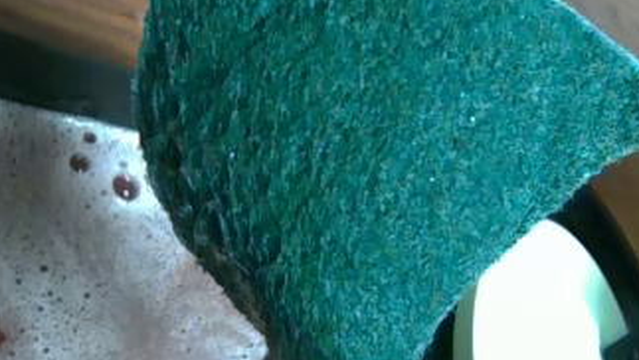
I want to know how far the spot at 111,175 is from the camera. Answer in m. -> 0.23 m
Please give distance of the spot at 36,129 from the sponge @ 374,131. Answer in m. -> 0.18 m
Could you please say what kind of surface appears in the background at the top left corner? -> There is a brown surface that looks like wood at the top left corner.
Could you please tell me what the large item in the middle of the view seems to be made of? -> It seems to be made of a rough, fibrous scouring material.
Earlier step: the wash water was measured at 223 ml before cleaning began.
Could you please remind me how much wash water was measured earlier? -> The wash water was measured at 223 ml.
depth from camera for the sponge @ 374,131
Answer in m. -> 0.07 m
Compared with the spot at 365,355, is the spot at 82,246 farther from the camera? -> Yes
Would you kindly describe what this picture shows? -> A green scouring pad is seen close up, with bubbly, foamy liquid to the left, a white rounded object at the lower right and brown wood-like areas behind.
